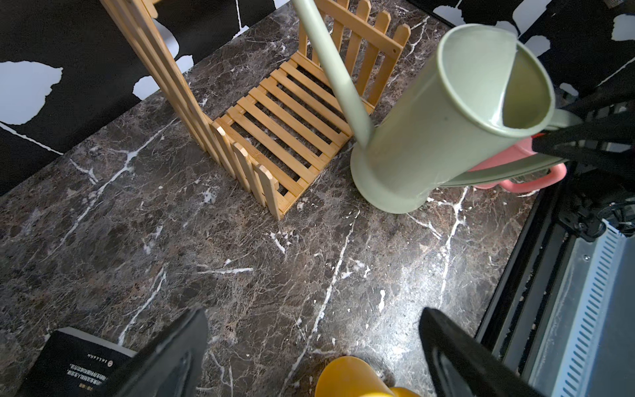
Compared with the fingertips, the black book near x=78, y=360 sits off to the side by 30.2 cm to the left.
The along-axis distance from the fingertips to the black book near x=78, y=360 works out to 10.2 cm.
